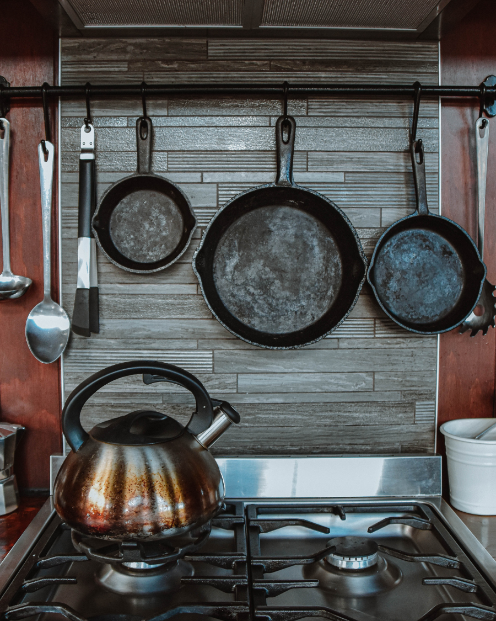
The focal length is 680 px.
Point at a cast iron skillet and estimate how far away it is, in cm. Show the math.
Location: (280, 259)
Edges: (278, 347), (284, 116)
Span in pixels = sqrt((284 - 278)^2 + (347 - 116)^2) = 231 px
Physical span: about 37.9 cm
Distance = focal length * physical span / span in pixels = 680 * 37.9 / 231 = 111.6 cm
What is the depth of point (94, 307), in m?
1.11
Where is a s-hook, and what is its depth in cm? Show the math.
Location: (46, 118)
Edges: (44, 82), (47, 157)
Span in pixels = sqrt((47 - 44)^2 + (157 - 82)^2) = 75 px
Physical span: about 11.8 cm
Distance = focal length * physical span / span in pixels = 680 * 11.8 / 75 = 107.0 cm
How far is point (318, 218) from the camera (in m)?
1.12
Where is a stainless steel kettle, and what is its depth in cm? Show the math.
Location: (140, 463)
Edges: (66, 523), (224, 402)
Span in pixels = sqrt((224 - 66)^2 + (523 - 402)^2) = 199 px
Physical span: about 25.1 cm
Distance = focal length * physical span / span in pixels = 680 * 25.1 / 199 = 85.8 cm
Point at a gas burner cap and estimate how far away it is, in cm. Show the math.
Location: (352, 552)
Edges: (326, 556), (377, 554)
Span in pixels = sqrt((377 - 326)^2 + (556 - 554)^2) = 51 px
Physical span: about 7.1 cm
Distance = focal length * physical span / span in pixels = 680 * 7.1 / 51 = 94.7 cm
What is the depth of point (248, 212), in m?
1.12
